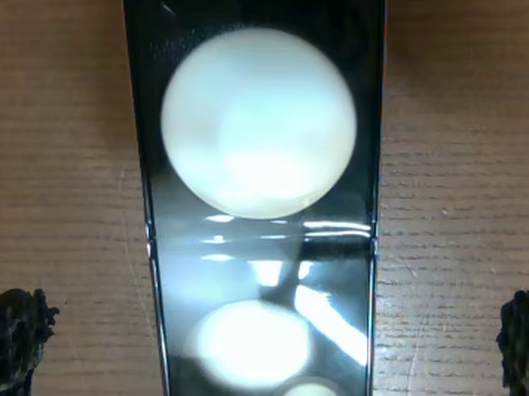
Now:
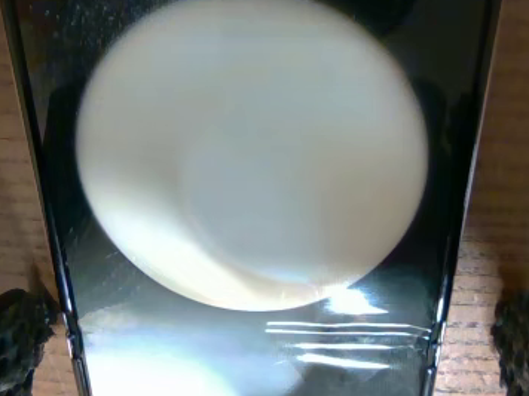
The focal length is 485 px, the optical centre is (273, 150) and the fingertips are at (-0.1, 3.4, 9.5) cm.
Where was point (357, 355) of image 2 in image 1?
[326, 248]
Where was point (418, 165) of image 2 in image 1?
[350, 124]
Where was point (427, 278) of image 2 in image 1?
[363, 195]
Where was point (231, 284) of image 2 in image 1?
[247, 201]
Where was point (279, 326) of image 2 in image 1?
[278, 229]
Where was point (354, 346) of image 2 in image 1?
[324, 241]
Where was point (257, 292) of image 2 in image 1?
[264, 207]
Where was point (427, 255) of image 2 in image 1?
[362, 181]
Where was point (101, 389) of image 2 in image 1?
[166, 281]
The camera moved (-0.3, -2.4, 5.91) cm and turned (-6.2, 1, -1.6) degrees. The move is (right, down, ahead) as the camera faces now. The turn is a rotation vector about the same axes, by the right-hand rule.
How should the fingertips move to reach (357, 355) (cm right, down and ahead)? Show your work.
In image 1: (326, 248)
Lens distortion: small
With the camera's turn undone = (326, 248) rotated by (6.2, -1, 1.6) degrees = (315, 196)
Shift in y = 196 - 355 = -159 px
Pixels from centre = 196 - 150 = 46 px
Depth = (focal length * move down - pixels from centre * move ahead) / shift = (485 * (-2.4) - 46 * 5.91) / (-159) = (-1164 - 271.86) / (-159) = -1435.86 / (-159) = 9.0 cm
Right of the camera = (x - centre x) * depth / focal length = (357 - 273) * 9.0 / 485 = 1.6 cm
Down from the camera = (y - centre y) * depth / focal length = (355 - 150) * 9.0 / 485 = 3.8 cm
Offset = (right, down, depth) - fingertips = (1.6, 3.8, 9.0) - (-0.1, 3.4, 9.5) = (1.7, 0.4, -0.5) cm
Between the fingers? yes
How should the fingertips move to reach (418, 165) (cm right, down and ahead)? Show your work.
In image 1: (350, 124)
Lens distortion: small
With the camera's turn undone = (350, 124) rotated by (6.2, -1, 1.6) degrees = (344, 73)
Shift in y = 73 - 165 = -92 px
Pixels from centre = 73 - 150 = -77 px
Depth = (focal length * move down - pixels from centre * move ahead) / shift = (485 * (-2.4) - (-77) * 5.91) / (-92) = (-1164 - (-455.07)) / (-92) = -708.93 / (-92) = 7.7 cm
Right of the camera = (x - centre x) * depth / focal length = (418 - 273) * 7.7 / 485 = 2.3 cm
Down from the camera = (y - centre y) * depth / focal length = (165 - 150) * 7.7 / 485 = 0.2 cm
Offset = (right, down, depth) - fingertips = (2.3, 0.2, 7.7) - (-0.1, 3.4, 9.5) = (2.4, -3.2, -1.8) cm
Between the fingers? no
